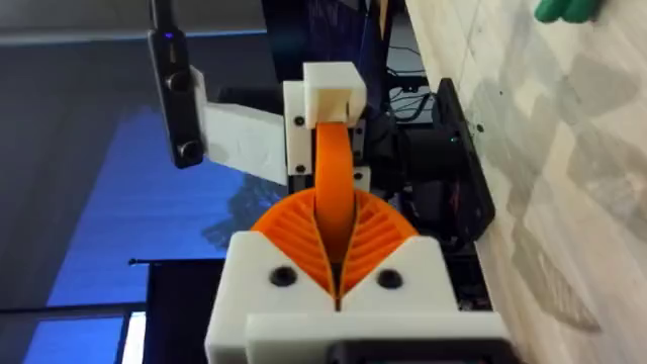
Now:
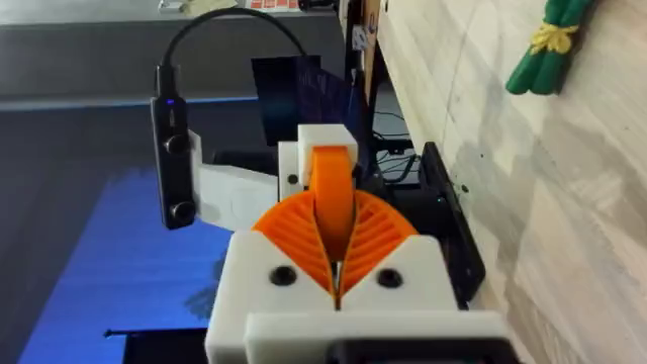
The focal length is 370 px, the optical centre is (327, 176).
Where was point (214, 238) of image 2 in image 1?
[227, 174]
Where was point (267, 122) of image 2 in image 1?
[276, 57]
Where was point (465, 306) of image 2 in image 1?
[472, 246]
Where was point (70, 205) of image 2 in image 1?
[85, 142]
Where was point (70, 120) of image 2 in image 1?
[76, 55]
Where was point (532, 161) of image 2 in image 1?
[555, 99]
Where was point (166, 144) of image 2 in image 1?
[168, 81]
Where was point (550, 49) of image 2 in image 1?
out of view
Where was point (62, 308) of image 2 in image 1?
[88, 239]
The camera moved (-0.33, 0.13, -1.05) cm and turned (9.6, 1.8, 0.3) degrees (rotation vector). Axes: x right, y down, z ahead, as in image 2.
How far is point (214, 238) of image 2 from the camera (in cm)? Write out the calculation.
Same point in image 1: (227, 174)
Lens distortion: small
Corrected for the turn = (227, 174) rotated by (-9.6, -1.8, -0.3) degrees = (213, 237)
Shift in x = 213 − 214 = -1 px, too small to triangulate
Estimated depth ≈ 259.6 cm
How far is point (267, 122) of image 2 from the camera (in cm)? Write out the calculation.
Same point in image 1: (276, 57)
Lens distortion: small
Corrected for the turn = (276, 57) rotated by (-9.6, -1.8, -0.3) degrees = (266, 122)
Shift in x = 266 − 267 = -1 px, too small to triangulate
Estimated depth ≈ 208.2 cm
